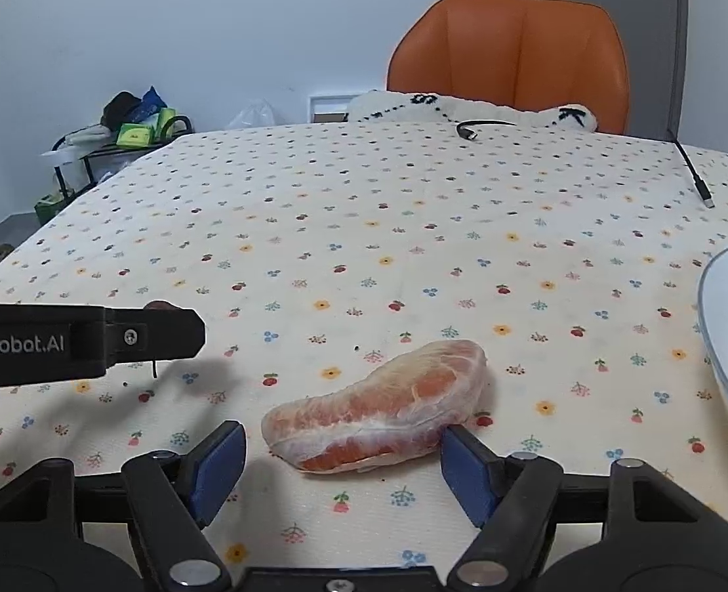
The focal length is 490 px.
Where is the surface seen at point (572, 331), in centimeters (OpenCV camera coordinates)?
(9.8, 1.6, 21.7)

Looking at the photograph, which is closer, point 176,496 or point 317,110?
point 176,496

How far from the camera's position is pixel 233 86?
67.89 inches

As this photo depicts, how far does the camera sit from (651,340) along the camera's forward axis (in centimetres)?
20.6

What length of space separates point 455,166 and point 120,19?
190.0cm

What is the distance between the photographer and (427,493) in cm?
15.3

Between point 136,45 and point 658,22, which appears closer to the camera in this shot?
point 658,22

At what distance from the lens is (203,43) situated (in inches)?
64.37

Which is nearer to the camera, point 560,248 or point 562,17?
point 560,248

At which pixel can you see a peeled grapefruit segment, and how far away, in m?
(379, 407), 0.154 m

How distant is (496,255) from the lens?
0.276 metres

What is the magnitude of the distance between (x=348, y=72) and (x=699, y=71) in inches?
49.40

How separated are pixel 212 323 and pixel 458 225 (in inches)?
6.50

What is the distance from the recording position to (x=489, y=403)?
0.185m

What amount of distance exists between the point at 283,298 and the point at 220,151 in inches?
12.15

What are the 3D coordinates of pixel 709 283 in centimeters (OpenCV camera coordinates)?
(15.2, -0.7, 17.6)

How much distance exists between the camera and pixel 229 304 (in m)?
0.253

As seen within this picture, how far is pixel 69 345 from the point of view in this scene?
11.1cm
